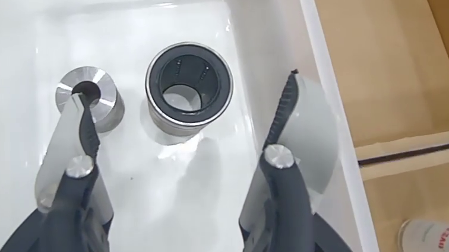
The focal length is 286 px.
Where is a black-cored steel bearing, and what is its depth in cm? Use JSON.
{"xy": [184, 127], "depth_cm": 17.0}
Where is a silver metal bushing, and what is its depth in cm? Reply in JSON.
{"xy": [108, 100], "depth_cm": 17.7}
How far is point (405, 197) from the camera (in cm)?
22.7
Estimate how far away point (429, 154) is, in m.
0.171
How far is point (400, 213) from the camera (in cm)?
22.3
